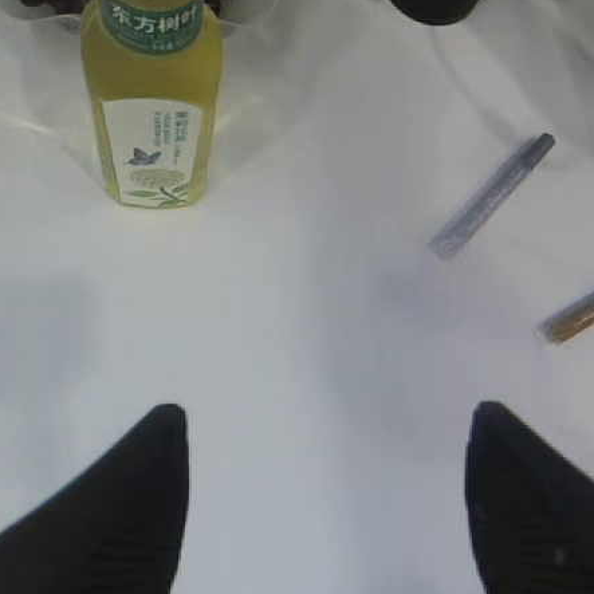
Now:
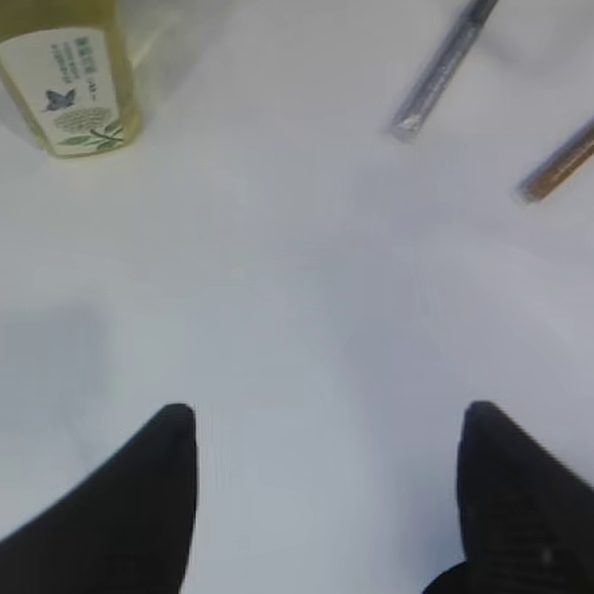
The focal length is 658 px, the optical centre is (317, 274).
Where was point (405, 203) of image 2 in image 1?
[432, 316]
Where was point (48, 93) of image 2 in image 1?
[136, 150]
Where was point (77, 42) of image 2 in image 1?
[177, 114]
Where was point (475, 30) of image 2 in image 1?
[524, 172]
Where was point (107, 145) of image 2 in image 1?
[170, 203]
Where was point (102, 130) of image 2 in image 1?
[170, 190]
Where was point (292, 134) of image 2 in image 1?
[340, 230]
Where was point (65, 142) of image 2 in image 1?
[132, 193]
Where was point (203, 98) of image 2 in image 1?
[265, 179]
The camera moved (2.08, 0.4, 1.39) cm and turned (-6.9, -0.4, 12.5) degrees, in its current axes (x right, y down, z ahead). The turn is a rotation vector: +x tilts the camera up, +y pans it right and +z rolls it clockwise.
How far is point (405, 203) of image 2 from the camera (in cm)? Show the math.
In image 1: (432, 316)
Lens distortion: small
Without the rotation = (432, 316) rotated by (6.9, 0.4, -12.5) degrees = (435, 211)
Parallax in x = 435 - 405 = 30 px
Pixels from centre = 435 - 317 = 118 px
Depth = (focal length * move right - pixels from centre * move ahead) / parallax = (658 * 2.08 - 118 * 1.39) / 30 = (1368.64 - 164.02) / 30 = 1204.62 / 30 = 40.2 cm
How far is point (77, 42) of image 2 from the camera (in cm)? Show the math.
In image 1: (177, 114)
Lens distortion: small
Without the rotation = (177, 114) rotated by (6.9, 0.4, -12.5) degrees = (136, 63)
Parallax in x = 136 - 77 = 59 px
Pixels from centre = 136 - 317 = -181 px
Depth = (focal length * move right - pixels from centre * move ahead) / parallax = (658 * 2.08 - (-181) * 1.39) / 59 = (1368.64 - (-251.59)) / 59 = 1620.23 / 59 = 27.5 cm
